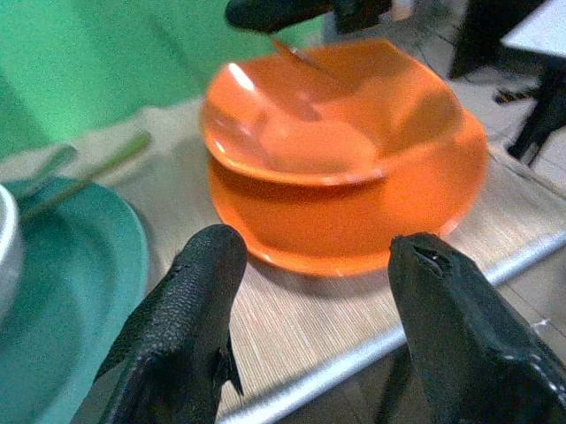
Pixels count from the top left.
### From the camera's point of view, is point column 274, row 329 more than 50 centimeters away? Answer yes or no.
no

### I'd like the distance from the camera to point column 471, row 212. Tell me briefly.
24.7 centimeters, roughly.

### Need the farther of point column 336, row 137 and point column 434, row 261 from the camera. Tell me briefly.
It would be point column 336, row 137.

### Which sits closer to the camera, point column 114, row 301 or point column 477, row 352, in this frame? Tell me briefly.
Point column 477, row 352 is the nearer one.

